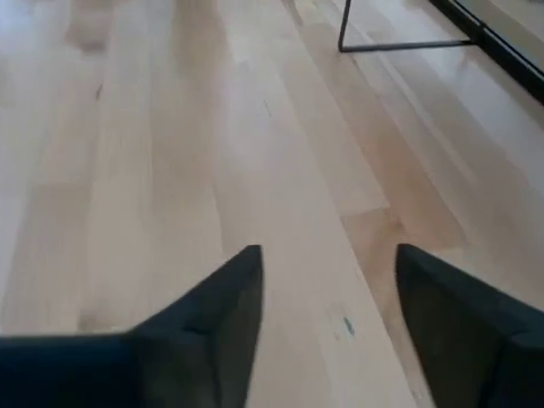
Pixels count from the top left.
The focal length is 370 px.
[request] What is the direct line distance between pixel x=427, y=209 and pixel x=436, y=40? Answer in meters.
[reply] 0.319 meters.
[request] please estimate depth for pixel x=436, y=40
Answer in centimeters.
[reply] 49.5 centimeters.
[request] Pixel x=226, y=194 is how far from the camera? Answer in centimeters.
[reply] 30.3 centimeters.
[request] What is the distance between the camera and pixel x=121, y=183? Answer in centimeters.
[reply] 30.7 centimeters.
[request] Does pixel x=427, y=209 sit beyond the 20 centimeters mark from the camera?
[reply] Yes.
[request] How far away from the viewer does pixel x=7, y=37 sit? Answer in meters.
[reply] 0.452 meters.
